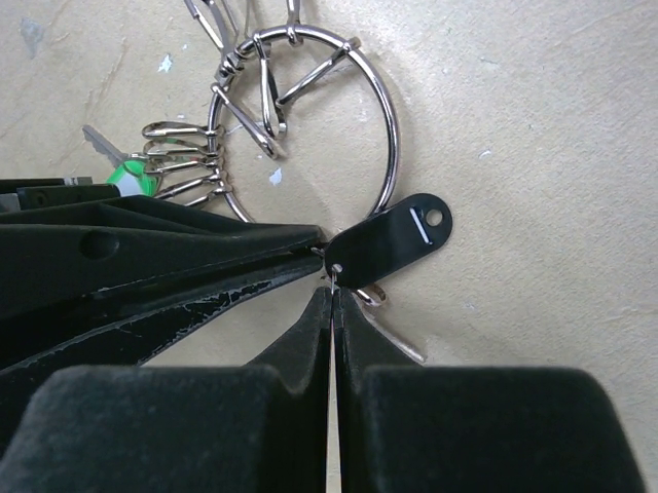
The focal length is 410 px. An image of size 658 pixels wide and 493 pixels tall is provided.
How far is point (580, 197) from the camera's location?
13.0 centimetres

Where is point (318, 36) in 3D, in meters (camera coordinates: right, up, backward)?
(-0.006, 0.076, -0.142)

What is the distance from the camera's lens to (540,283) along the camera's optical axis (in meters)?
0.140

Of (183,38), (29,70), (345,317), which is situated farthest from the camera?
(29,70)

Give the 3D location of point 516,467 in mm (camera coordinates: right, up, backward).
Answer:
(13, -16, -29)

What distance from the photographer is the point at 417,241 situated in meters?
0.145

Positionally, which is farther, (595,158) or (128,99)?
(128,99)

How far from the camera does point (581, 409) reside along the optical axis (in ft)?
0.105

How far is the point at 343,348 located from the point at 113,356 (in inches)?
2.61

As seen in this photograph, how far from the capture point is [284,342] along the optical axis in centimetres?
9.3

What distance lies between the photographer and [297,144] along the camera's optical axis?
161 millimetres

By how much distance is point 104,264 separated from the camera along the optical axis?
105mm

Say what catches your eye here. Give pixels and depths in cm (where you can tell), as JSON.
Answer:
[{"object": "black-tagged key", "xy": [391, 244], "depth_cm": 14.5}, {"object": "green-headed key", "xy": [129, 177], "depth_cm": 19.3}, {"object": "keyring", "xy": [394, 144]}]

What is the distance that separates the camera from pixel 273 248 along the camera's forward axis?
5.64 inches

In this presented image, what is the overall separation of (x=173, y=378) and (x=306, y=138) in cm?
13.7

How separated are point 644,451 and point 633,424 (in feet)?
0.034

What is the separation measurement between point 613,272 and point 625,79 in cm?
6.0
